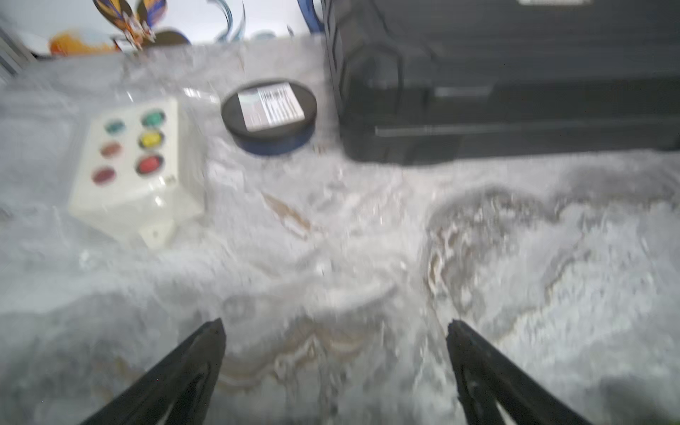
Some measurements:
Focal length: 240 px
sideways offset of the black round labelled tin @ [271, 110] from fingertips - 5.4 centimetres left
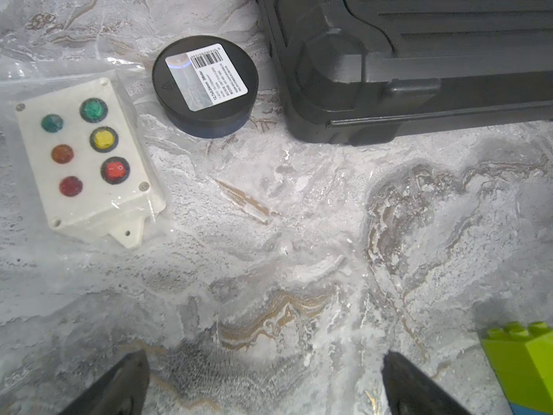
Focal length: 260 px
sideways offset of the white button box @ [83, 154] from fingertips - 10.9 centimetres left
